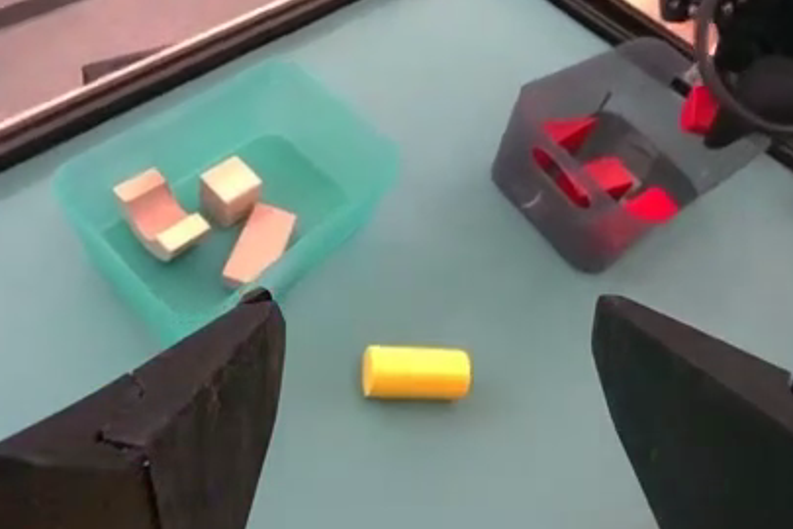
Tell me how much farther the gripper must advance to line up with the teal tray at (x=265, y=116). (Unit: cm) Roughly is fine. 38
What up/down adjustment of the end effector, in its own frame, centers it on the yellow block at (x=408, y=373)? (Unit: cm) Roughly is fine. 16 down
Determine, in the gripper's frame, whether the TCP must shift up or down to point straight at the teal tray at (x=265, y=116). down
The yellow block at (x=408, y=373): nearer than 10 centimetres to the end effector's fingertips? No.
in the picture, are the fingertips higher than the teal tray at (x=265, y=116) No.
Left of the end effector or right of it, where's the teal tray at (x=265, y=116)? left
